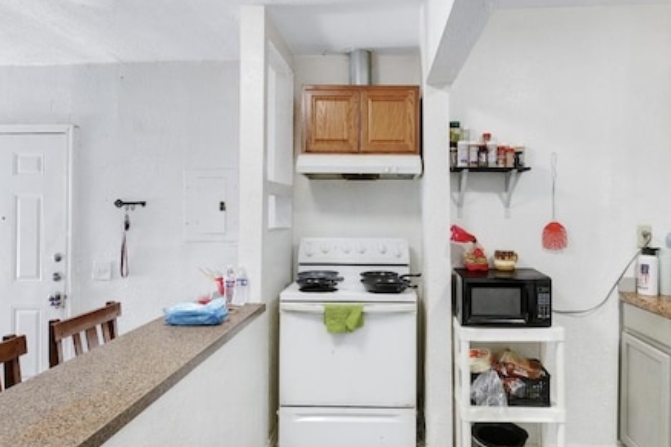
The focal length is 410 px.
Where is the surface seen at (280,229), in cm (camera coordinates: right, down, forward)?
(-33, 3, 259)

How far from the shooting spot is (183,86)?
3.06 meters

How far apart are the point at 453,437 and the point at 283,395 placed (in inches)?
37.7

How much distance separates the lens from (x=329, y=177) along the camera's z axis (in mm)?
2748

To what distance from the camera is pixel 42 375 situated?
1269mm

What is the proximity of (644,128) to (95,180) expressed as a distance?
3.63 metres

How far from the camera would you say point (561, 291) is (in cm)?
232

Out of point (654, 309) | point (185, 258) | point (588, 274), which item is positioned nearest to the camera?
point (654, 309)

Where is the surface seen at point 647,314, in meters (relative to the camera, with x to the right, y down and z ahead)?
(1.62, 0.47, 2.03)

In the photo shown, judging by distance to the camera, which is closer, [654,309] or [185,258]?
[654,309]

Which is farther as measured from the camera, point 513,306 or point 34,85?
point 34,85

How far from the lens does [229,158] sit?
302cm

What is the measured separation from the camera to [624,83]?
224 centimetres

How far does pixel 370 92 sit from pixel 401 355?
1545mm

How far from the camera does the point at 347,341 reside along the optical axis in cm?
225

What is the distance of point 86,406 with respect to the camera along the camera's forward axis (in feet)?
3.55

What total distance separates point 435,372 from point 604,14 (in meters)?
2.27

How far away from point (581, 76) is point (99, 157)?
10.8 ft

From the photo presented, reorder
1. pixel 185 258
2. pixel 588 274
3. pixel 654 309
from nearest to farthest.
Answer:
1. pixel 654 309
2. pixel 588 274
3. pixel 185 258

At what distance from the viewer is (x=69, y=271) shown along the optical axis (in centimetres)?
306

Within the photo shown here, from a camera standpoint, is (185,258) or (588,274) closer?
(588,274)

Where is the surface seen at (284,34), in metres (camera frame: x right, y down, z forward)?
(-0.31, -1.19, 2.57)

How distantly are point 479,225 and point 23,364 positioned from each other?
3317 mm
